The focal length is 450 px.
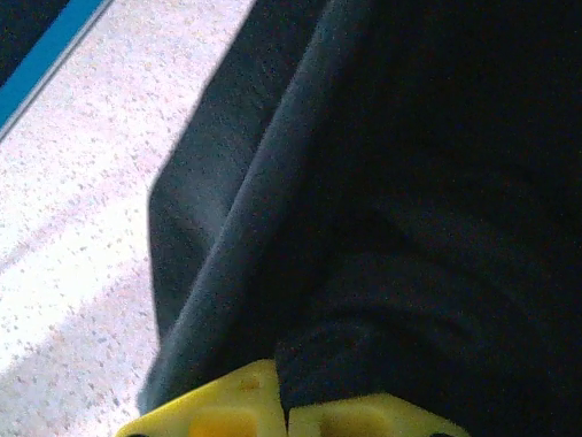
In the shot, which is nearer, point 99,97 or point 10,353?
point 10,353

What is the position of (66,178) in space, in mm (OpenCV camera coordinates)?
(-189, -33, 372)

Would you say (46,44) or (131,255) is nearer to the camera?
(131,255)

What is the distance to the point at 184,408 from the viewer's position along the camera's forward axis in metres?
0.070

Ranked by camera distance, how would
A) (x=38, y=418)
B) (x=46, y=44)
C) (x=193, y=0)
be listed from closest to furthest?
(x=38, y=418) < (x=193, y=0) < (x=46, y=44)

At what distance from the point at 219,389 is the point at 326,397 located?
0.73 inches

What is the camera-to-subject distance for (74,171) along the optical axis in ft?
1.220

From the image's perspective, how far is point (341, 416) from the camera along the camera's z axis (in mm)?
71

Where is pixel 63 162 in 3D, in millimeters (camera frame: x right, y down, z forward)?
(-197, -48, 384)

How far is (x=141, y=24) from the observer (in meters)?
0.420

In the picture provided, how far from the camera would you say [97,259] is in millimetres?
319

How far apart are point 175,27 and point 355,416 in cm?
39.8

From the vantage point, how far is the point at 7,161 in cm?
42.3

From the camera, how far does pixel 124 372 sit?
0.270m

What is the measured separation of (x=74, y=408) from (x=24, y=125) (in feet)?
0.968

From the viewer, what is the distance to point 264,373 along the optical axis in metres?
0.083

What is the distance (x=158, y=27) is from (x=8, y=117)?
0.724 feet

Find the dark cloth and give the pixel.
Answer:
[452, 168]
